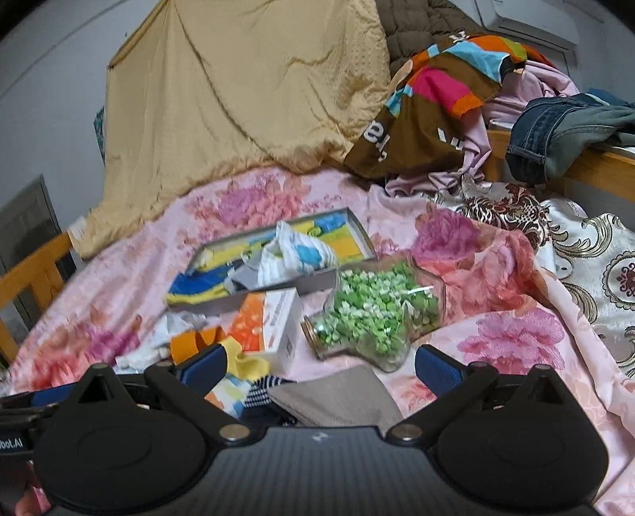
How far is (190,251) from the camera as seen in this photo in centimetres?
65.4

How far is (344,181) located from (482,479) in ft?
2.546

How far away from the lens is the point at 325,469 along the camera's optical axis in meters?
0.046

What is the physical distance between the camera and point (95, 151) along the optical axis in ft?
3.437

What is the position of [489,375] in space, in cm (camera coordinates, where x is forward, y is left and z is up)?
(7.7, -5.2, -3.1)

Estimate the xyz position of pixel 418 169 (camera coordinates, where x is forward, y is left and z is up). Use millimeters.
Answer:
(558, -201, 220)

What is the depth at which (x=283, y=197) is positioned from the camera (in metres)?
0.749

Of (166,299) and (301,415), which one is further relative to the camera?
(166,299)

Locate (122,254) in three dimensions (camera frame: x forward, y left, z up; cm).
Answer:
(57.5, 46.6, 5.2)

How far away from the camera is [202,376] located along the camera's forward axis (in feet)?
0.334

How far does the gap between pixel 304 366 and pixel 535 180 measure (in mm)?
414

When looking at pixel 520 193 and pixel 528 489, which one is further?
pixel 520 193

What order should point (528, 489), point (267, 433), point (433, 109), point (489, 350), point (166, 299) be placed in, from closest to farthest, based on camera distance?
point (528, 489), point (267, 433), point (489, 350), point (166, 299), point (433, 109)

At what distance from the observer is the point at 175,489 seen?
0.036 meters

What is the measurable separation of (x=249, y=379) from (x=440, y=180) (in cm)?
49.3

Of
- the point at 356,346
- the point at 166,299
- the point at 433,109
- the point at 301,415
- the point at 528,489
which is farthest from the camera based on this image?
the point at 433,109

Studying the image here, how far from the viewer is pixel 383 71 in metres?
0.670

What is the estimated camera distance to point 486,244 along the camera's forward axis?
36.1 centimetres

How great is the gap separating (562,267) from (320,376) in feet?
1.011

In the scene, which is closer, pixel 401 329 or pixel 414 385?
pixel 414 385

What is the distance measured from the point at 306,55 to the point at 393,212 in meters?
0.757

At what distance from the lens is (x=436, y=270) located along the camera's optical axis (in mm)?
411

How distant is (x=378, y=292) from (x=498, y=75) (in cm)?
52.0
